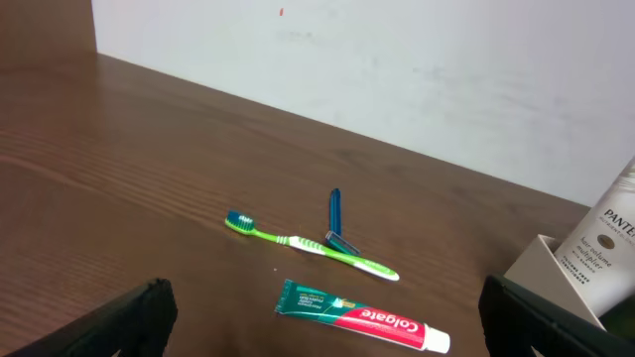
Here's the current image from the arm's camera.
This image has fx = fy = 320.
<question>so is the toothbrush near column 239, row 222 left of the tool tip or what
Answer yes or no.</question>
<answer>Yes.</answer>
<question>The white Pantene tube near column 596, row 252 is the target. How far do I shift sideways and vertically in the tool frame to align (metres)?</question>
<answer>0.213 m to the right and 0.085 m down.</answer>
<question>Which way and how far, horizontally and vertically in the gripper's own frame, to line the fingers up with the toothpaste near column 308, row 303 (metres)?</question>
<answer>0.009 m to the left and 0.138 m down.</answer>
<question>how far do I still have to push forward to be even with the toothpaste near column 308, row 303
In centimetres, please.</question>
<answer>Approximately 12.4 cm.</answer>
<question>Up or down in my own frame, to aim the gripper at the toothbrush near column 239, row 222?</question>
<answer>Down.</answer>
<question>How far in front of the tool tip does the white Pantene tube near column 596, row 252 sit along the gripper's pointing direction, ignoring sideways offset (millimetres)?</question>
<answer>Approximately 124 mm.</answer>
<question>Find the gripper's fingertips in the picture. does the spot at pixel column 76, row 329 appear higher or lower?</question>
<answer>Lower.</answer>
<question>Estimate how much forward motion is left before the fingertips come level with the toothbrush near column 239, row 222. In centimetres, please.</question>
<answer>Approximately 20.5 cm.</answer>
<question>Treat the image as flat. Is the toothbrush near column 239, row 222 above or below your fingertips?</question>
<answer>Above.</answer>
